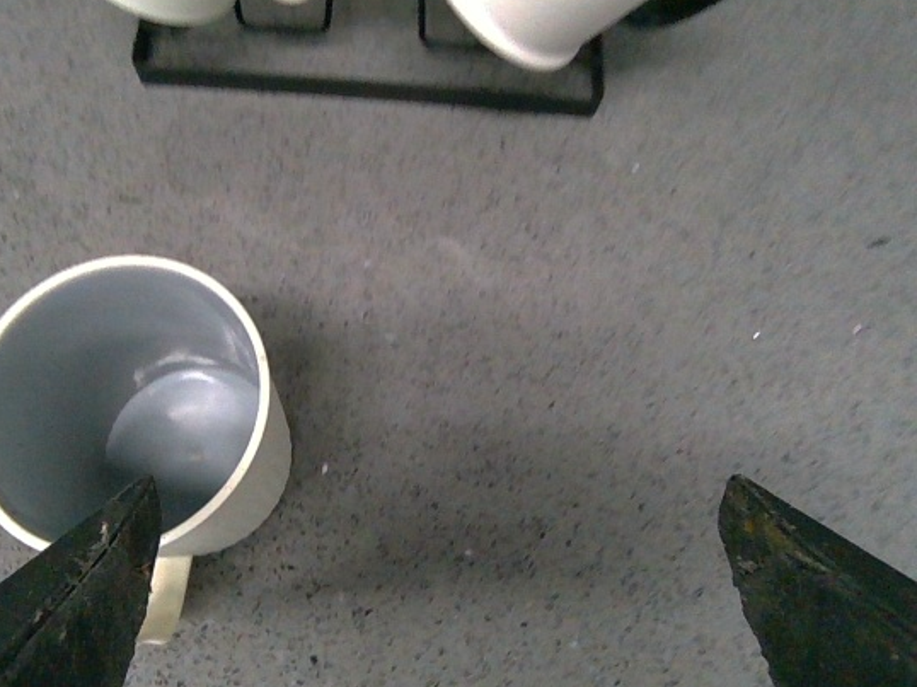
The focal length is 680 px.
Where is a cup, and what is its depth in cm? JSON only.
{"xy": [123, 374], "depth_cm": 25.8}
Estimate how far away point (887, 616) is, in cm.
7.1
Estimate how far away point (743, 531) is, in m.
0.094
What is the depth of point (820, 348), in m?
0.290
